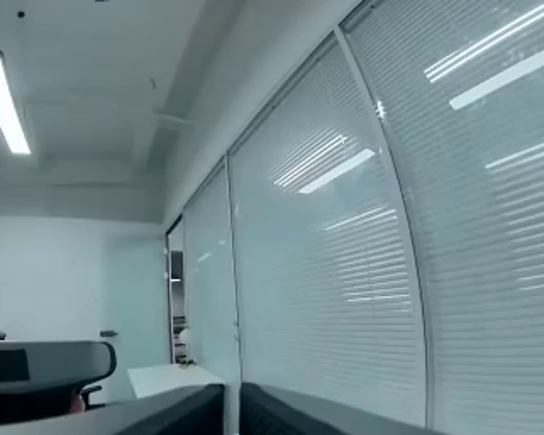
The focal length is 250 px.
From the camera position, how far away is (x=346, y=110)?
991 mm

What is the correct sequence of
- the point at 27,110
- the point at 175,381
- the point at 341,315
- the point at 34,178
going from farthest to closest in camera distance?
the point at 34,178, the point at 27,110, the point at 175,381, the point at 341,315

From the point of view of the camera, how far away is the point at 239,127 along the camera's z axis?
1.648m

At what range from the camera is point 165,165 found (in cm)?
359.8

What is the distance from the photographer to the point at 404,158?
78.3 centimetres

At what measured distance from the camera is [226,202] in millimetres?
1762

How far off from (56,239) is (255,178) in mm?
2819

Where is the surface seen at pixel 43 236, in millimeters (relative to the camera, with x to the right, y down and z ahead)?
(-2848, 145, 2448)

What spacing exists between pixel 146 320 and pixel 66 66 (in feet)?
9.537

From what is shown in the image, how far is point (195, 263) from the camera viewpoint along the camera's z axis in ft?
7.044

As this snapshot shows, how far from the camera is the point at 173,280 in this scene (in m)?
3.076

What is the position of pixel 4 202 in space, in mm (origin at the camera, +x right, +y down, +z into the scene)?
(-3434, -342, 2281)

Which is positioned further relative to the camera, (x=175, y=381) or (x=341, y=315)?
(x=175, y=381)

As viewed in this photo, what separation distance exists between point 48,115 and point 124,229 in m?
1.694

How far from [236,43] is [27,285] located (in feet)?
11.205

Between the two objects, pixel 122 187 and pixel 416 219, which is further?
pixel 122 187

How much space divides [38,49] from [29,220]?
211.2 cm

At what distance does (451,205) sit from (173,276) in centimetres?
312.4

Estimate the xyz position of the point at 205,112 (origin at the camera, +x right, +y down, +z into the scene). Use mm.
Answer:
(-580, -981, 2260)

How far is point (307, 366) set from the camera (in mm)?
963

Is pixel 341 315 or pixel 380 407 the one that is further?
pixel 341 315

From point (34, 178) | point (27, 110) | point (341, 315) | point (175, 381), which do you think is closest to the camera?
point (341, 315)

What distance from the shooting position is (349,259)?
902 mm
